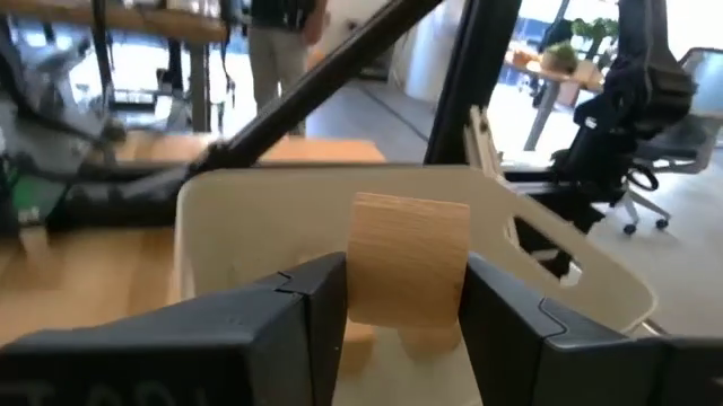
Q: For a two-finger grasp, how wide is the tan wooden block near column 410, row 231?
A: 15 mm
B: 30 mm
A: B
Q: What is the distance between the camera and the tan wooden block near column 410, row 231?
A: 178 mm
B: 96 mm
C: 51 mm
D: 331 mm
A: B
